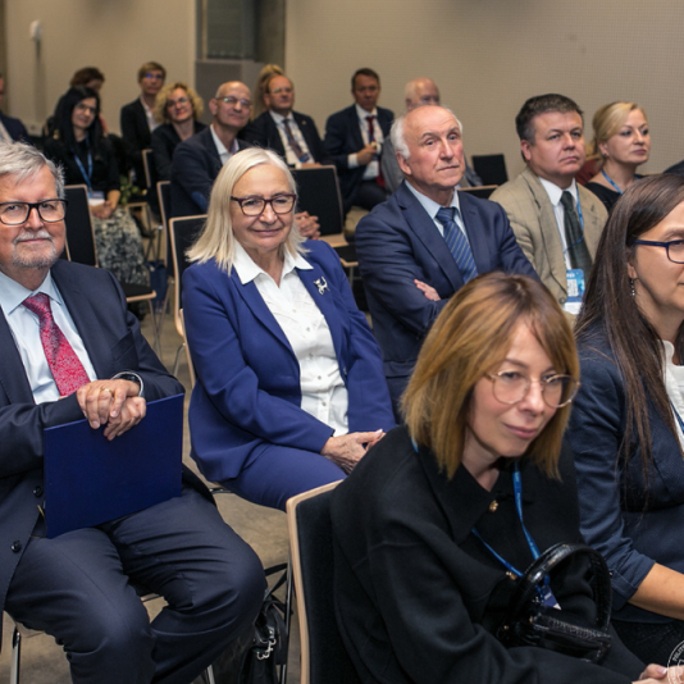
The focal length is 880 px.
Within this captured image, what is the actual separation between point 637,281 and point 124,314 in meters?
1.29

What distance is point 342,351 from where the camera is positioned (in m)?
2.71

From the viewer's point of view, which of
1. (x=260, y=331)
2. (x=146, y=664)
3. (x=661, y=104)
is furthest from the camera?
(x=661, y=104)

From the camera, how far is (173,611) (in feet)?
6.46

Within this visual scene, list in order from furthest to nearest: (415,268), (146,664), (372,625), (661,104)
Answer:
(661,104) → (415,268) → (146,664) → (372,625)

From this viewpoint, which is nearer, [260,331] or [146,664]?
[146,664]

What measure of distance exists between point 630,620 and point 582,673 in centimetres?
48

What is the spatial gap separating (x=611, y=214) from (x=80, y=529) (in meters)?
1.42

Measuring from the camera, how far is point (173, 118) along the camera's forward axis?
6.50m

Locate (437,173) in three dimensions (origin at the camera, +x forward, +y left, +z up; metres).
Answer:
(3.23, -0.35, 0.62)

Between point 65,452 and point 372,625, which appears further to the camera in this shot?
point 65,452

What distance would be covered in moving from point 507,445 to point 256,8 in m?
9.00

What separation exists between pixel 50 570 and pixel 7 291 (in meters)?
0.70

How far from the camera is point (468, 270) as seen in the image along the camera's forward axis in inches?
128

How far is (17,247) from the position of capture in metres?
2.13

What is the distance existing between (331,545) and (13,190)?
123 centimetres

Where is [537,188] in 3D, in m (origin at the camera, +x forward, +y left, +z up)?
(3.65, -0.81, 0.63)

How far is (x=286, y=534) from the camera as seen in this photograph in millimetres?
3189

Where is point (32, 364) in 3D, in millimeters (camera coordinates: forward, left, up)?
(2136, 749, -54)

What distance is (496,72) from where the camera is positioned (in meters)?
7.60

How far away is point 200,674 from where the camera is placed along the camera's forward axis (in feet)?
6.98

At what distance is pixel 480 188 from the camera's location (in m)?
4.96

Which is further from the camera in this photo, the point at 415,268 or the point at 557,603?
the point at 415,268
